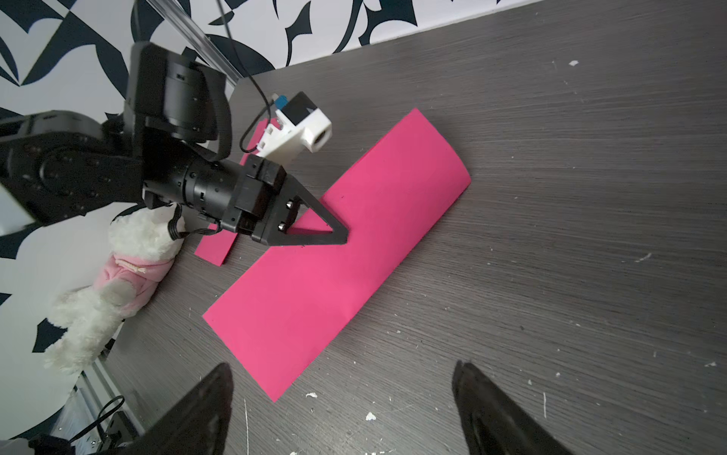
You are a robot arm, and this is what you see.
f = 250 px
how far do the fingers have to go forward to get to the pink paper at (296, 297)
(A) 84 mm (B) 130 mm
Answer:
(B)
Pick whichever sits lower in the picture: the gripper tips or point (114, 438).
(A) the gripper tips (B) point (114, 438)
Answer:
(B)
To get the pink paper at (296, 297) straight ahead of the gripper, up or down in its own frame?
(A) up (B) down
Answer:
(B)
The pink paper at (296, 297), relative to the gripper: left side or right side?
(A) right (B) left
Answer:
(B)
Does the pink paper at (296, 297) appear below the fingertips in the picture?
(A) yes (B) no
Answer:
(B)
